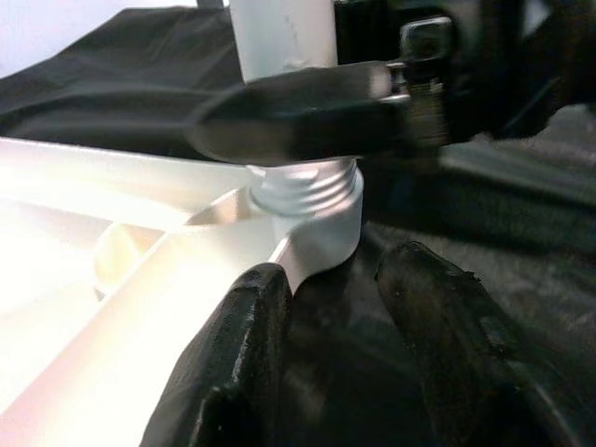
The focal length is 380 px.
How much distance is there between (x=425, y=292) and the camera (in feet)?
0.257

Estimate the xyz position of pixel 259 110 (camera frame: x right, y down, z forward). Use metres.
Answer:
(-0.011, -0.030, 0.102)

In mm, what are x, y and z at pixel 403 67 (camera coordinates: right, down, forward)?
(29, -44, 108)

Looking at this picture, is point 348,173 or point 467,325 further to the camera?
point 348,173

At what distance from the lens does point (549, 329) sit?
6.67 inches

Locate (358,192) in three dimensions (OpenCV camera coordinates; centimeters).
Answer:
(2.8, -1.5, 18.6)

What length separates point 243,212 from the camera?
0.185 meters

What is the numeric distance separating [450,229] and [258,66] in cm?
14.1

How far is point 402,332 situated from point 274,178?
0.309ft

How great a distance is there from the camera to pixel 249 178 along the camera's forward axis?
18.9cm

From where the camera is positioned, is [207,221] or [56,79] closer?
[207,221]

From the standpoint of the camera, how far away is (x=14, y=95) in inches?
16.17

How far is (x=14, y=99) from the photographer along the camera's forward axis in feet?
1.324

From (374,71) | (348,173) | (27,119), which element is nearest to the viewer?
(374,71)

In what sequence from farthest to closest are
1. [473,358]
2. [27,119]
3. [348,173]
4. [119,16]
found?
[119,16] → [27,119] → [348,173] → [473,358]

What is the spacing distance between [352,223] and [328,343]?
5.9 centimetres

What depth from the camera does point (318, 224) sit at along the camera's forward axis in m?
0.178

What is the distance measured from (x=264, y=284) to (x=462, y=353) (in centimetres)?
4.0

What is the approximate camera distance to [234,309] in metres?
0.071

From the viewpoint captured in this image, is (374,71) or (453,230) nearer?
(374,71)

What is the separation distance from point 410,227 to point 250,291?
0.160m

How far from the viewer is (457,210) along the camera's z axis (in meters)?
0.223
